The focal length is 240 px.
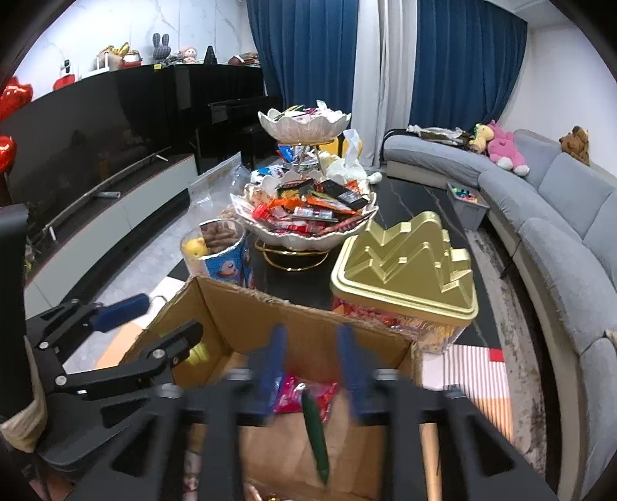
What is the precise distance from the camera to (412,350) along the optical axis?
0.176 metres

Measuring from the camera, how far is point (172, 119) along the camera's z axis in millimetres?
1244

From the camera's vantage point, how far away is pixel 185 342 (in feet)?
0.405

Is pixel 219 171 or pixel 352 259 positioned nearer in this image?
pixel 352 259

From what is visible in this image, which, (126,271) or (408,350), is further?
(126,271)

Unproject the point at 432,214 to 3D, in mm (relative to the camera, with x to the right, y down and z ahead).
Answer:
(142, -60, 252)

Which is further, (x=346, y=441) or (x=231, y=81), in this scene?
(x=231, y=81)

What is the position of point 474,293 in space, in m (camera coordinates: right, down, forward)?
(0.225, 0.038, 0.273)

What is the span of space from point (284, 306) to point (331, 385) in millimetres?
135

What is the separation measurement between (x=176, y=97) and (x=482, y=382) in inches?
78.63

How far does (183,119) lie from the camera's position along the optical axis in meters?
1.247

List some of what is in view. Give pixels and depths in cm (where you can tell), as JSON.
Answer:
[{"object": "gold mountain-shaped tin", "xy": [405, 261], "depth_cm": 26.6}, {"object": "thin green stick packet", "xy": [314, 432]}, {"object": "open cardboard box", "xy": [247, 312], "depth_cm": 23.3}, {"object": "two-tier shell bowl", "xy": [293, 238], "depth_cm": 36.6}, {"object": "red packet", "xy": [293, 397], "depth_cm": 24.4}]

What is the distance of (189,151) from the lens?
4.666 feet

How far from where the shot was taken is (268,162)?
2.185 metres

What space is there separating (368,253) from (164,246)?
1323 millimetres

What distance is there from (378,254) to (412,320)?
0.098 meters

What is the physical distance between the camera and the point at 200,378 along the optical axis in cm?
26.0

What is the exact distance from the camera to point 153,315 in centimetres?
36.3
